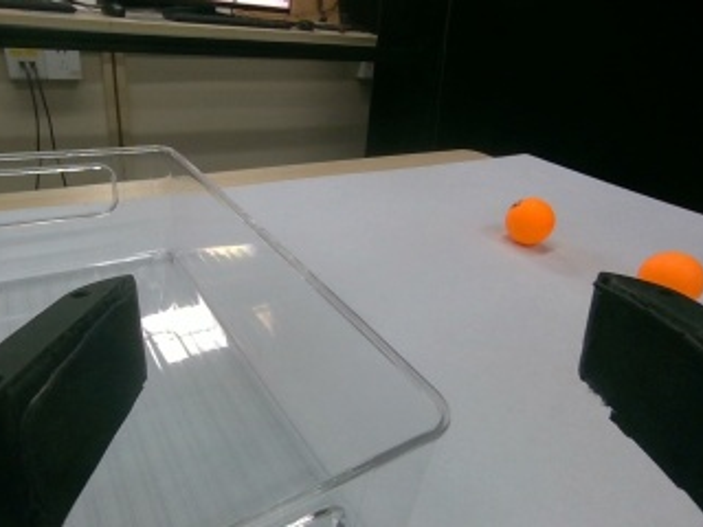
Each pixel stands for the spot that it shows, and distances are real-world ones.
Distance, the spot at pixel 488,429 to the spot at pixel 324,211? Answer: Around 25.6 centimetres.
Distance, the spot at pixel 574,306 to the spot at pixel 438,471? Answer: Around 19.4 centimetres.
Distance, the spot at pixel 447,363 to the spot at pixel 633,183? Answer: Around 93.2 centimetres.
